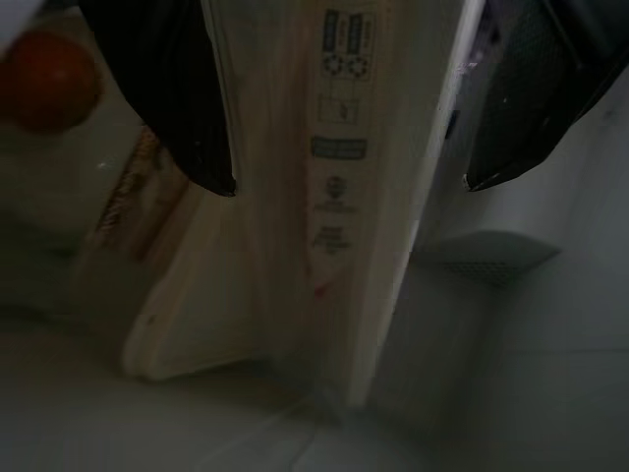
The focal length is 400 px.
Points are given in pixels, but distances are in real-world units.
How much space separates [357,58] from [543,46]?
0.146 ft

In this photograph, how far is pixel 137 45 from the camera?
0.067m

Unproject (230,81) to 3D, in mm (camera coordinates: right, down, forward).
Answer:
(-19, -33, 88)

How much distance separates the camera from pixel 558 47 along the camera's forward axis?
0.231ft

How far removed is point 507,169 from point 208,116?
2.71 inches

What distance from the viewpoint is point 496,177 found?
98mm

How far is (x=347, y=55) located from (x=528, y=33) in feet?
0.143

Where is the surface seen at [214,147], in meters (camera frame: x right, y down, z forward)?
(-0.022, -0.018, 0.086)

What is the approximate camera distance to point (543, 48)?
72 mm

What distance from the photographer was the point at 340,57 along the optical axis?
103 mm

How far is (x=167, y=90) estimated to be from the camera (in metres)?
0.072

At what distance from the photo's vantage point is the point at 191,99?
0.076 m

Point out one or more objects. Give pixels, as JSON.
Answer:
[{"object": "pale carton", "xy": [296, 197]}]

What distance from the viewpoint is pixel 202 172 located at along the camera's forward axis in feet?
0.276
